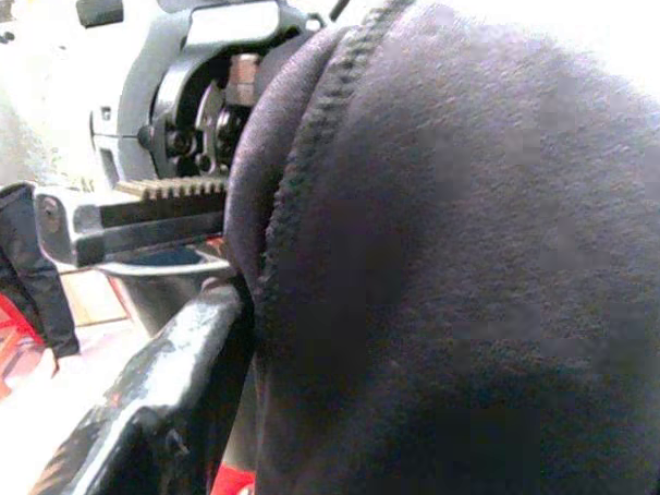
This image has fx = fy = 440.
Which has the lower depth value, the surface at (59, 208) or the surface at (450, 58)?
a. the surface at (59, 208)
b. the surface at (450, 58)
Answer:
b
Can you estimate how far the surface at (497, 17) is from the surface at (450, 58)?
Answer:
1.0 centimetres
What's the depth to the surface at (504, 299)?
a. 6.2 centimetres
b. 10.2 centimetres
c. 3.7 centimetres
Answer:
a
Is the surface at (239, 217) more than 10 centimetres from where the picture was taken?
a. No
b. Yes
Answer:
a
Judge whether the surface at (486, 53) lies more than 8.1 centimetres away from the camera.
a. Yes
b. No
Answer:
b
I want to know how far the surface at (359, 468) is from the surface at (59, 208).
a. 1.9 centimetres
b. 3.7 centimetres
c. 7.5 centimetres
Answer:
c
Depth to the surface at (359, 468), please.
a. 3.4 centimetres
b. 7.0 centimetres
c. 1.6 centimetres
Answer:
b
